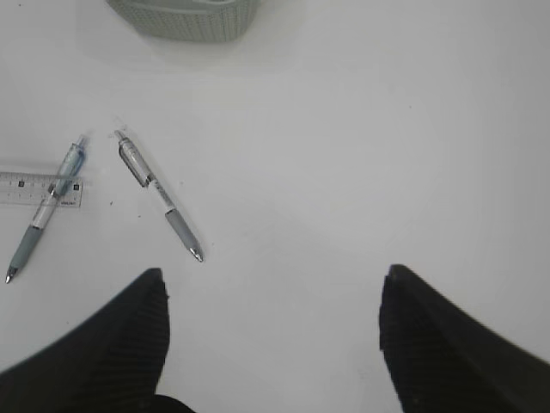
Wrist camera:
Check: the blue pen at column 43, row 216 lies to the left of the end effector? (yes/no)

Yes

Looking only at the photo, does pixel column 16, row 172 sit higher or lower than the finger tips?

Higher

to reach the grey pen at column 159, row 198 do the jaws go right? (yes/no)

No

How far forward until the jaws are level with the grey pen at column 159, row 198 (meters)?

Roughly 0.264 meters

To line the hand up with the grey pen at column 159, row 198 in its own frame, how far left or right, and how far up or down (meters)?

0.102 meters left; 0.099 meters down

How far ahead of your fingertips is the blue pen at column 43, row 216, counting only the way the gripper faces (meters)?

Roughly 0.255 meters

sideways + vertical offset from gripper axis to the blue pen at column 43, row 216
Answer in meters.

0.208 meters left; 0.112 meters down

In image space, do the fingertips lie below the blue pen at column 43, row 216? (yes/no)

Yes

